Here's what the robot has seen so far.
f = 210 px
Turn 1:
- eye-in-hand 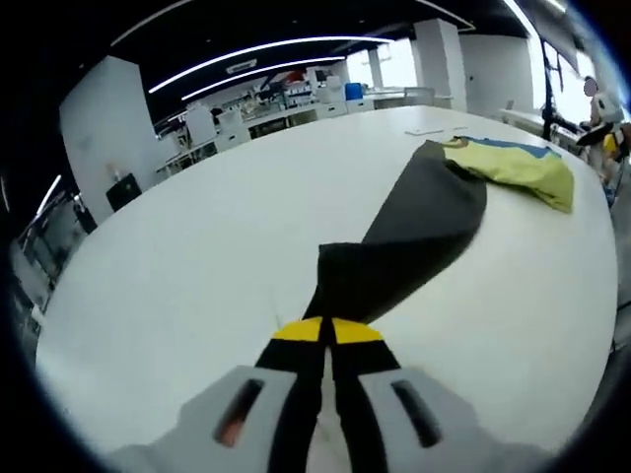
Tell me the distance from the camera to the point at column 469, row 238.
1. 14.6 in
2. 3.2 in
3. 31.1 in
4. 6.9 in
4
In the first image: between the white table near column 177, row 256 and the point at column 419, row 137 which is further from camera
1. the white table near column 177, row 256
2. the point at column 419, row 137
2
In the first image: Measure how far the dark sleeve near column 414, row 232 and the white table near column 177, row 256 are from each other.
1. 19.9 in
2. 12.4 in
2
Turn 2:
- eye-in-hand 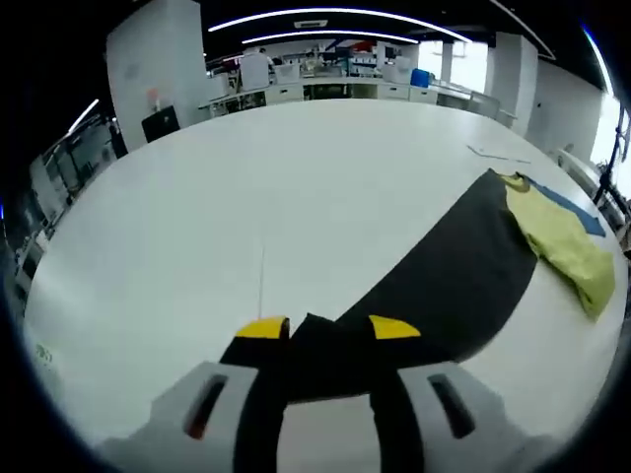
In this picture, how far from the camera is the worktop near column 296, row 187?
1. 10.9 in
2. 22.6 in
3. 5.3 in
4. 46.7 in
1
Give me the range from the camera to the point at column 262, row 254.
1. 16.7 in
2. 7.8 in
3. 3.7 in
2
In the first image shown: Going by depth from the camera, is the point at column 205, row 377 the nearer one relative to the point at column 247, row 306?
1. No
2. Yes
2
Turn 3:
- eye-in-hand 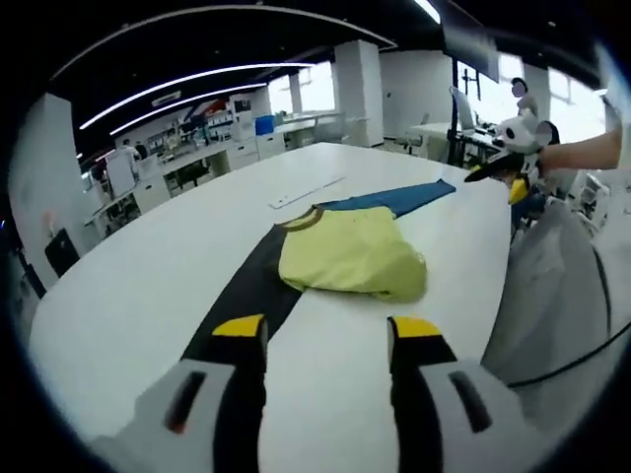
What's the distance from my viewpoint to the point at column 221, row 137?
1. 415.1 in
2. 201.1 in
2
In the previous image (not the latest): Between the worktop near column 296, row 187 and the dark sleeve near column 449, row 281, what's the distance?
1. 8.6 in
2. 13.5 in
1
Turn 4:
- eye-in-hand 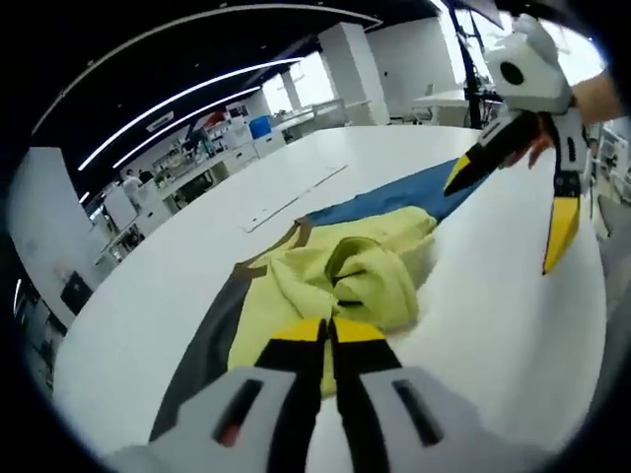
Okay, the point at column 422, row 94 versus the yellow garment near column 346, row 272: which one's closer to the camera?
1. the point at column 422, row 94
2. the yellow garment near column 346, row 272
2
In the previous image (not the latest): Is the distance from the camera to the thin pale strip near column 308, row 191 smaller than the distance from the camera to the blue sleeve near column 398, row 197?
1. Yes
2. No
2
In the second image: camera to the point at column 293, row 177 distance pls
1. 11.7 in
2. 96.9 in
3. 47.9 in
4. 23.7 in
1
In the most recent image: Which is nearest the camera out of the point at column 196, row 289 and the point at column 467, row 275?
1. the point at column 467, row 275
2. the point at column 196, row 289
1
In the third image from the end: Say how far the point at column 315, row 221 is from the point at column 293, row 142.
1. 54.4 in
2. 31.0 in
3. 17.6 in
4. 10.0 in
4
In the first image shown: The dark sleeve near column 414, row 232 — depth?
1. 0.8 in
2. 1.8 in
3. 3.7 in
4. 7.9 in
4
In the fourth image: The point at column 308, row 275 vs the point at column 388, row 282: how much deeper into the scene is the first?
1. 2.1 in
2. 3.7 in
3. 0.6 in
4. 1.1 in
1
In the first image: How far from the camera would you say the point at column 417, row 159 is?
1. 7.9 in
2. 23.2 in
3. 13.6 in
3
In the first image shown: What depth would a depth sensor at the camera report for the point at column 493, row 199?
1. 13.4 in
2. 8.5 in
2
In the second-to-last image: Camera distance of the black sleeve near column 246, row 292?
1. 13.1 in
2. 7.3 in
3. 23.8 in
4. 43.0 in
1
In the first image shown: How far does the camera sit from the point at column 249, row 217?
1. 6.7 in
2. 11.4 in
2
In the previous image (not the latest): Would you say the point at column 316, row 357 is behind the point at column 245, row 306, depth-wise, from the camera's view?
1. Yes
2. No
2
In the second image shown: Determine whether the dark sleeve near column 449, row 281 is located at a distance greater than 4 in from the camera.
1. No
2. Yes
2
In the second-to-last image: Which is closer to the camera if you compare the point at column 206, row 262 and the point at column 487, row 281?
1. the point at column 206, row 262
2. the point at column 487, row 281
2
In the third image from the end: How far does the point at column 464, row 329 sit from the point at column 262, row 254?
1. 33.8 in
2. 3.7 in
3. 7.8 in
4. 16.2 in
3
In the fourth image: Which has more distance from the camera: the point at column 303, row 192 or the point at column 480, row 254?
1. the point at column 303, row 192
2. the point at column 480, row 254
1
